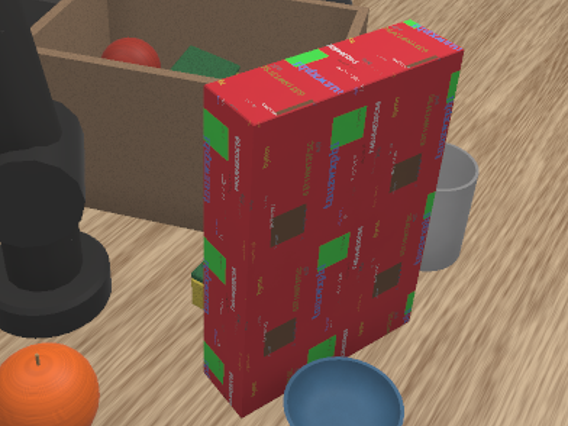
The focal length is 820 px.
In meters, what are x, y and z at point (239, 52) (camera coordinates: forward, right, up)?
(0.896, -0.049, 0.176)

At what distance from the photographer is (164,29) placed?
2.954ft

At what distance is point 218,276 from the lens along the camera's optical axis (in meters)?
0.59

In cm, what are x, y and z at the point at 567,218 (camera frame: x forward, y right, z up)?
(86.1, 29.4, -0.5)

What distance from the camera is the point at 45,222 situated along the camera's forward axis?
0.63 meters

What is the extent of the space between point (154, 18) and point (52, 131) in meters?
0.32

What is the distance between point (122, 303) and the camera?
732 millimetres

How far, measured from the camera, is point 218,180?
53.7cm

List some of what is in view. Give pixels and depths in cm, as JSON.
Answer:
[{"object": "box", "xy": [319, 203], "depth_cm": 55.6}, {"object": "bowl", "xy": [344, 407], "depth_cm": 65.6}]

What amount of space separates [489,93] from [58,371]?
0.68m

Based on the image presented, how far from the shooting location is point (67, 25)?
81.4 centimetres

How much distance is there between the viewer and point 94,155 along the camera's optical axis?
0.79 m

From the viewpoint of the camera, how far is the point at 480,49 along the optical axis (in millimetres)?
1141
